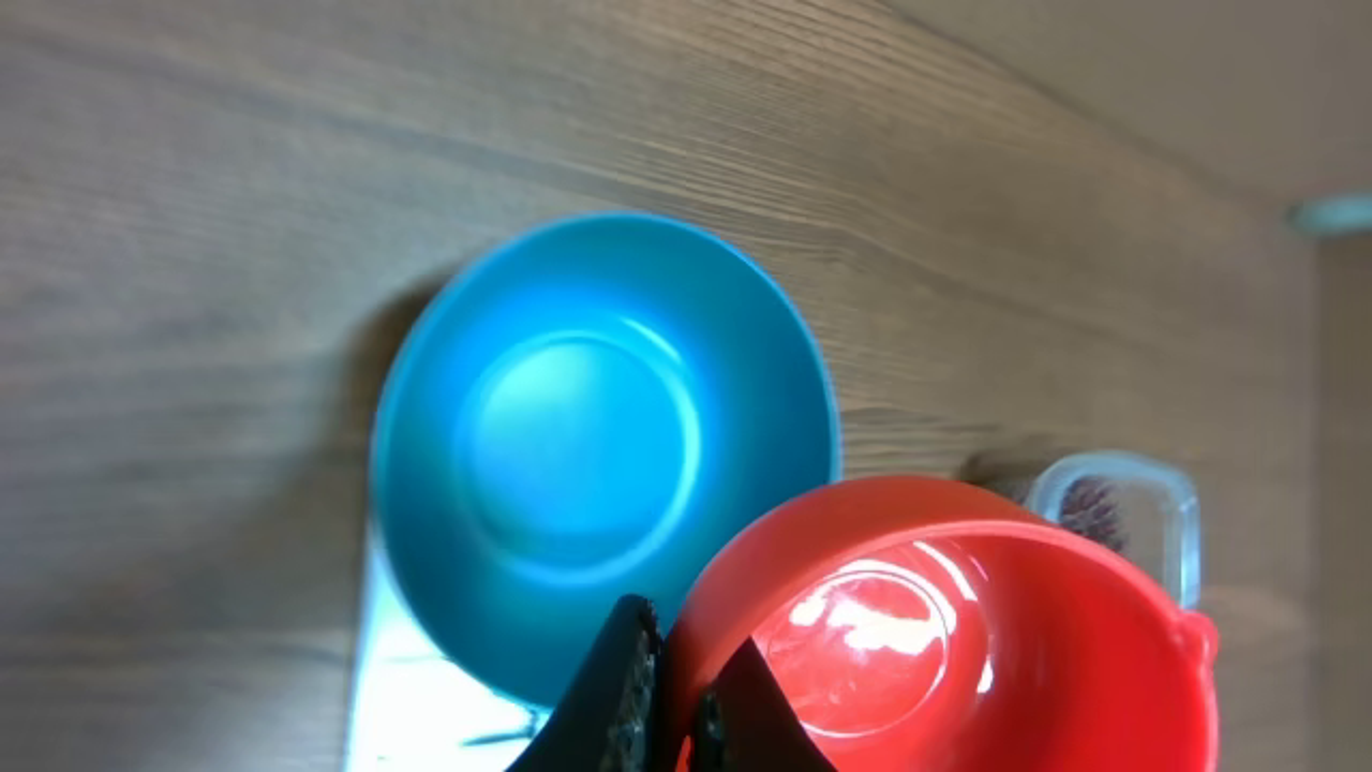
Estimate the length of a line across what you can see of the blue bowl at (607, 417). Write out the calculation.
True size ≈ 16.0 cm
Opposite edges: (402, 591), (765, 274)
Apparent size = sqrt((765 - 402)^2 + (591 - 274)^2) = 482 px
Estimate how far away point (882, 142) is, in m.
0.433
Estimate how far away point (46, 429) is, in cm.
23.8
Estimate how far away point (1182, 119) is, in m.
0.608
